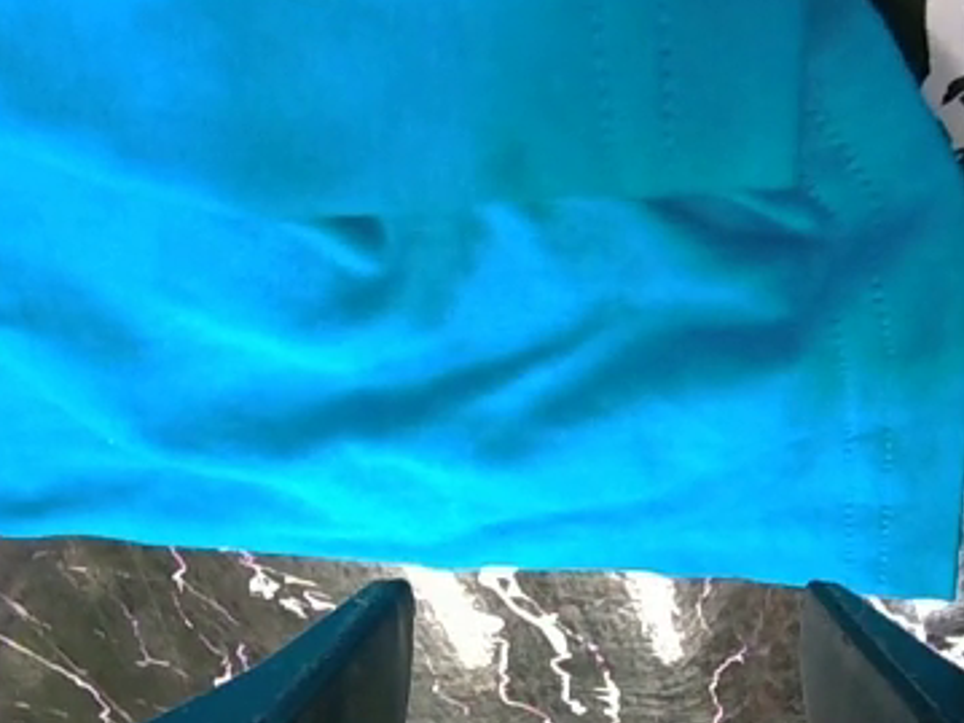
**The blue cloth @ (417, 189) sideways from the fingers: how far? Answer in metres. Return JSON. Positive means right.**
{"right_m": -0.026}

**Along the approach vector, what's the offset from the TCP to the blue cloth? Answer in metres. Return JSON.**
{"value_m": 0.044}

